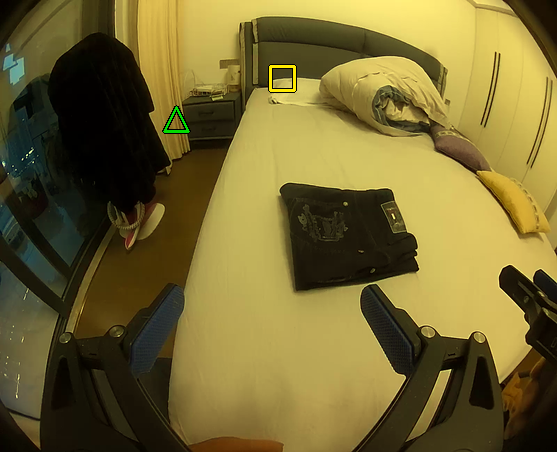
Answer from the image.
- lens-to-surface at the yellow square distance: 55.3in.
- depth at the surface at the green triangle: 57.7in.
